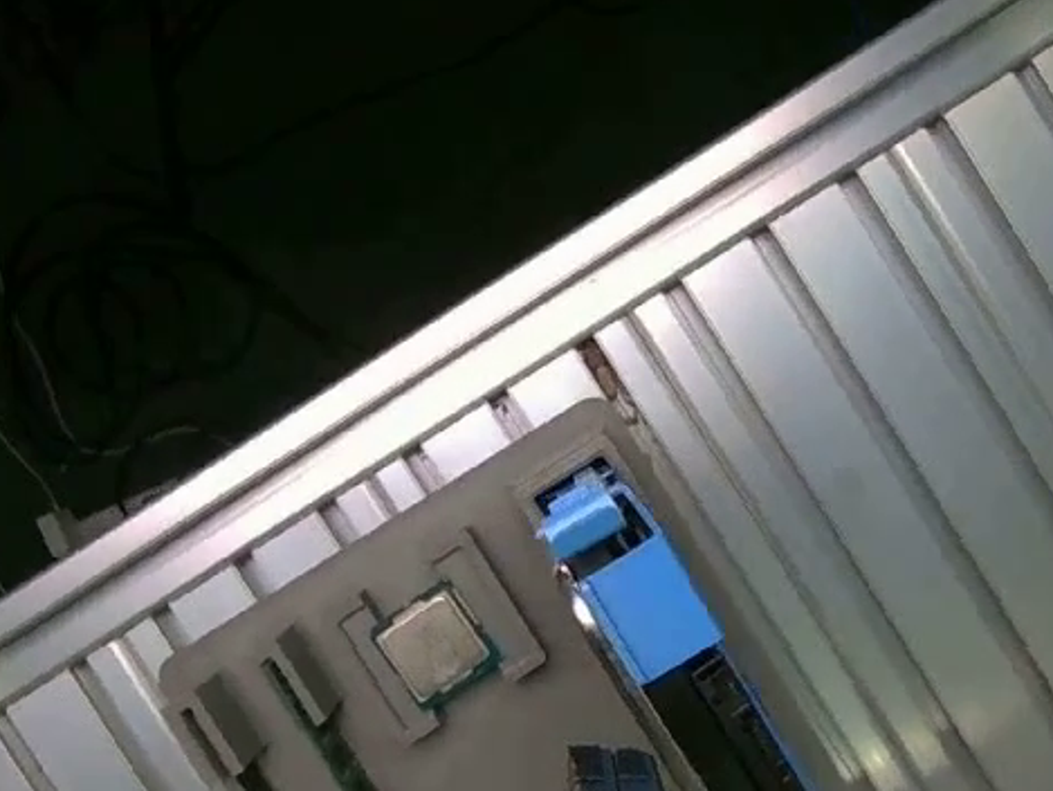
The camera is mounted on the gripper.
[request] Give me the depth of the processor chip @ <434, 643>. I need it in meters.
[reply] 0.329 m.
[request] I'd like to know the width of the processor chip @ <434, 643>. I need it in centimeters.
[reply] 3.4 cm.
